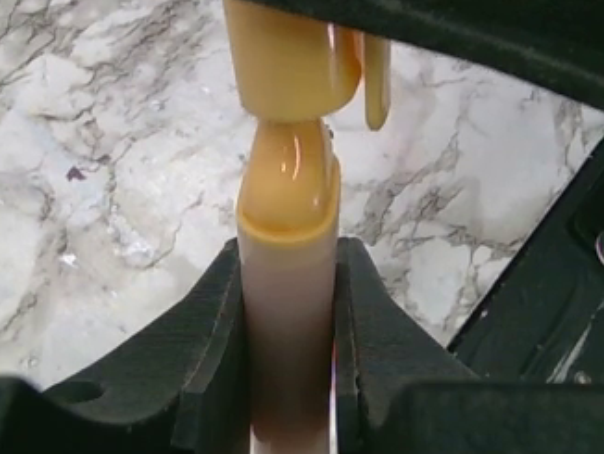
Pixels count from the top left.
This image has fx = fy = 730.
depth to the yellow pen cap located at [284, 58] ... 8.1 centimeters
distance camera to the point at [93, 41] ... 41.2 centimeters
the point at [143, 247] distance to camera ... 38.2 centimeters
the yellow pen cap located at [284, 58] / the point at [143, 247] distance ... 31.3 centimeters
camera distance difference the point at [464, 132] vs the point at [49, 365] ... 14.4 centimeters
